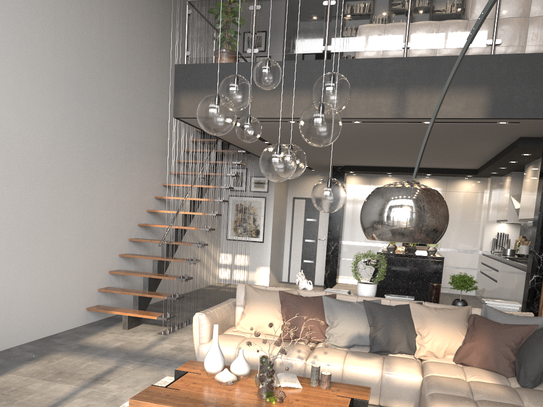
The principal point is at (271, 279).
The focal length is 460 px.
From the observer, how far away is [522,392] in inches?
133

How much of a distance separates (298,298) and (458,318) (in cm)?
149

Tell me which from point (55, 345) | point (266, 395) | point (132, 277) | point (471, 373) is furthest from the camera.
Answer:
point (132, 277)

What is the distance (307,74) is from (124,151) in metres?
2.98

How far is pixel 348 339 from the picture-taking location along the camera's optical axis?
433 cm

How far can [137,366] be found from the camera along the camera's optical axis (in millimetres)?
4608

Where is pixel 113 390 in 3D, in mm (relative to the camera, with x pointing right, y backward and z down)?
(-1355, -3972, 958)

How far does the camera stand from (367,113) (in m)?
4.88

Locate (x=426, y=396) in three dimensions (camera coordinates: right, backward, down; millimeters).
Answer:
(1125, -3377, 853)

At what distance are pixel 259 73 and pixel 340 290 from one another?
2.95 m

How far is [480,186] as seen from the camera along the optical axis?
897cm

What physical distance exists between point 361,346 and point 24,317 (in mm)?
3649

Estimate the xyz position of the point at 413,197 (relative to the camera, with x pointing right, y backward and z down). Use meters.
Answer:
(0.49, -1.59, -0.28)

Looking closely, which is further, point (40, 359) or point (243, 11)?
point (243, 11)

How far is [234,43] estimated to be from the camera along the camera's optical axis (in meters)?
5.27

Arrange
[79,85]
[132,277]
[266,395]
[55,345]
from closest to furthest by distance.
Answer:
[266,395] → [55,345] → [79,85] → [132,277]

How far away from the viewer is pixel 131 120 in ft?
22.0

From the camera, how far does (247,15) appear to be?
204 inches

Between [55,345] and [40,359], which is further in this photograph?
[55,345]

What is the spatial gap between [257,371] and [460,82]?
3474 mm

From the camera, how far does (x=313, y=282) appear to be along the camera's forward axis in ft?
36.6

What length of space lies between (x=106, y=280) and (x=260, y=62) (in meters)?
4.66

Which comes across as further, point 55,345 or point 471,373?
point 55,345
